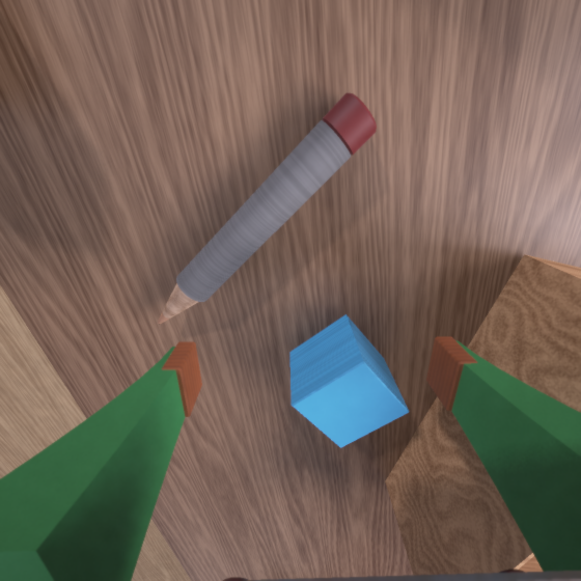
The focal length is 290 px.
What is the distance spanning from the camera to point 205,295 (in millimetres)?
132

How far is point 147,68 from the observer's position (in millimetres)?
107

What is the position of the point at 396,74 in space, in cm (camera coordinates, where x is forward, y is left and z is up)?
(10.9, -4.1, 8.2)

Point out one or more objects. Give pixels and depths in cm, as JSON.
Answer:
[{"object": "marker", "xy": [274, 201], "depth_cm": 11.2}, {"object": "block", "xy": [343, 384], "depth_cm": 12.5}]

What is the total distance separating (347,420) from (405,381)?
0.202 feet

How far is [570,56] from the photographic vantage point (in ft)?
0.352

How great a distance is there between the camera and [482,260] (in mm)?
143

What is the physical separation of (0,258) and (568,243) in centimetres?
27.7

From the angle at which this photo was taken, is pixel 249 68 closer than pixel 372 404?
Yes

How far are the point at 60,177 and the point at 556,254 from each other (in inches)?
9.23

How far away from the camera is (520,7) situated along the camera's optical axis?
0.101 meters

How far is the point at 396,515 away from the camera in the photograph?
20.0 cm

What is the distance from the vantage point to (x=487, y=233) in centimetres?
13.7

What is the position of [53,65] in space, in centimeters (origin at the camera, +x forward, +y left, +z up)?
(10.6, 8.8, 8.3)

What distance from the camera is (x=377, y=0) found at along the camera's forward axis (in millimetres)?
99

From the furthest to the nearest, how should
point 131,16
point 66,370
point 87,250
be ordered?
point 66,370 → point 87,250 → point 131,16

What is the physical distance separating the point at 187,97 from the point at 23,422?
1749 mm

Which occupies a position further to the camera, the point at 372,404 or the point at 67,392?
the point at 67,392
